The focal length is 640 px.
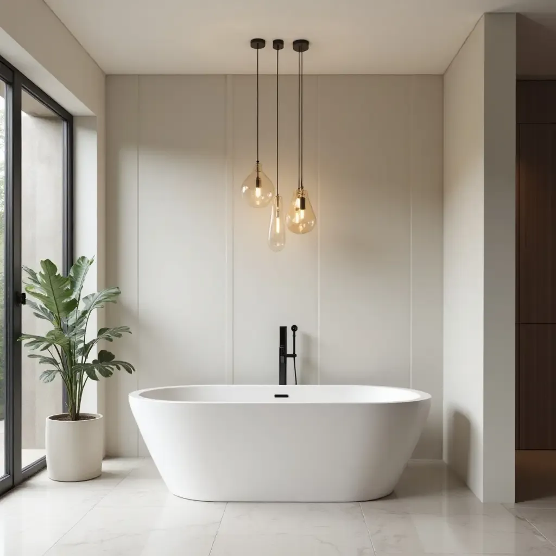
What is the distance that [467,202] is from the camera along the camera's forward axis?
3781 mm

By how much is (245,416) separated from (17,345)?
4.30 ft

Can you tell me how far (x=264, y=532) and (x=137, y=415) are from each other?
0.96m

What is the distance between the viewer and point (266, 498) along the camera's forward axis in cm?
333

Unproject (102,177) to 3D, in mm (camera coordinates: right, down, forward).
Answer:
(-1198, -683, 4371)

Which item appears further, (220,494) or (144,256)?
(144,256)

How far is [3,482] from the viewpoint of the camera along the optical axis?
338cm

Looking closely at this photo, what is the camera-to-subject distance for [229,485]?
331 centimetres

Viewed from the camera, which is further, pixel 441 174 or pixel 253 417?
pixel 441 174

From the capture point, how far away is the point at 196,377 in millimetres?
4371

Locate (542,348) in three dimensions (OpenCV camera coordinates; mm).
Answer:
(1900, 506, 4609)

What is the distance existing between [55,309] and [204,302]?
3.59 ft

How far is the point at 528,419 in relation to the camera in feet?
15.0

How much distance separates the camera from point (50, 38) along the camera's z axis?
3.45 meters

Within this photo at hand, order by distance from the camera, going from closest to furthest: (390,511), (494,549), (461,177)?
(494,549) → (390,511) → (461,177)

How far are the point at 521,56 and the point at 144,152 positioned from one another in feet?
8.46

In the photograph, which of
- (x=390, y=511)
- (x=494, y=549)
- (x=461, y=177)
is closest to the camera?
(x=494, y=549)

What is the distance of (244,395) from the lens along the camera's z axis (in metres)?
4.08

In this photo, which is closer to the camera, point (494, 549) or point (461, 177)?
point (494, 549)

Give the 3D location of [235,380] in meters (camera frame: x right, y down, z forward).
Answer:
(-0.29, 0.70, 4.36)

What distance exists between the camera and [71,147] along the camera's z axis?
4.27 meters

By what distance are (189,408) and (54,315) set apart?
99 centimetres

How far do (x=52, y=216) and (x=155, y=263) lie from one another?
0.74m
